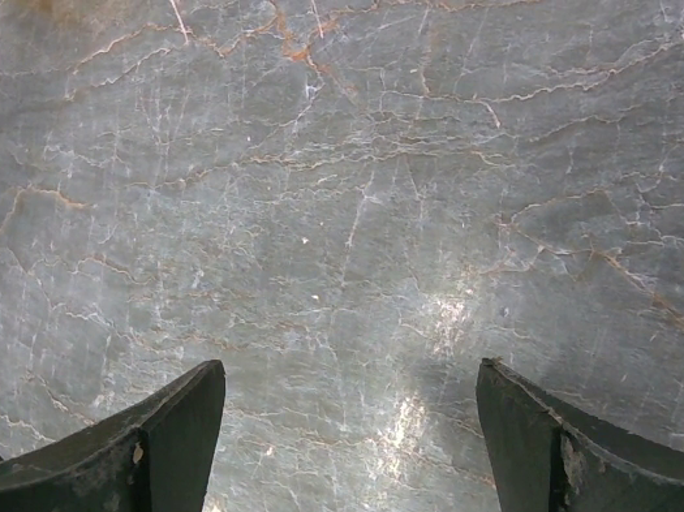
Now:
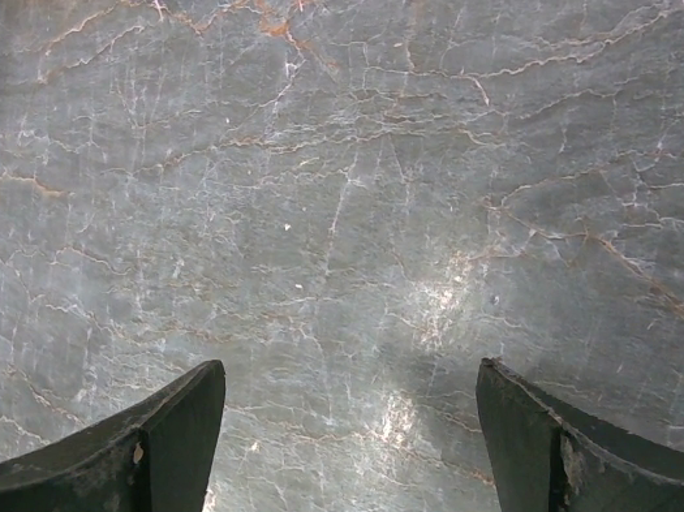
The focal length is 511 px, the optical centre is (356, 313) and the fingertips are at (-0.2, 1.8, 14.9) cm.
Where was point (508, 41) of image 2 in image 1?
[518, 69]
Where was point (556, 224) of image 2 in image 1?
[564, 241]
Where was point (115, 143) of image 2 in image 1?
[138, 159]
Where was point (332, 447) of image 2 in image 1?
[346, 452]
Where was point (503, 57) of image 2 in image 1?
[513, 84]
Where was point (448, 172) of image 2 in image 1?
[461, 191]
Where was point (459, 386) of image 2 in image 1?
[469, 394]
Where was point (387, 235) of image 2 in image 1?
[401, 249]
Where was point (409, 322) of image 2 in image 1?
[422, 332]
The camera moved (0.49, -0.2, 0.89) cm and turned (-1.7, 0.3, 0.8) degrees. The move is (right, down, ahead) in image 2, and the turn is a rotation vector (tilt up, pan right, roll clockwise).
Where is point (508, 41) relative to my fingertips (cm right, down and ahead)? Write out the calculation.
In image 1: (518, 69)
Lens distortion: small
With the camera's turn undone = (518, 69) rotated by (1.7, -0.3, -0.8) degrees = (514, 48)
Shift in y = 48 − 41 = 7 px, too small to triangulate
Depth by eye ≈ 17.2 cm
Right of the camera ≈ 5.2 cm
Down from the camera ≈ -9.3 cm
Offset = (right, down, depth) − fingertips = (5.2, -9.3, 17.2) − (-0.2, 1.8, 14.9) = (5.4, -11.1, 2.3) cm
Would the fingertips close on that exact spot? no
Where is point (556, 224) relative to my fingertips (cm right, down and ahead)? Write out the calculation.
In image 1: (564, 241)
Lens distortion: small
With the camera's turn undone = (564, 241) rotated by (1.7, -0.3, -0.8) degrees = (561, 223)
Shift in x = 561 − 556 = 5 px, too small to triangulate
Depth by eye ≈ 16.4 cm
Right of the camera = (x − centre x) × depth ÷ focal length = (556 − 356) × 16.4 ÷ 511 = 6.4 cm
Down from the camera = (y − centre y) × depth ÷ focal length = (224 − 313) × 16.4 ÷ 511 = -2.9 cm
Offset = (right, down, depth) − fingertips = (6.4, -2.9, 16.4) − (-0.2, 1.8, 14.9) = (6.6, -4.7, 1.5) cm
Would the fingertips close on that exact spot? no
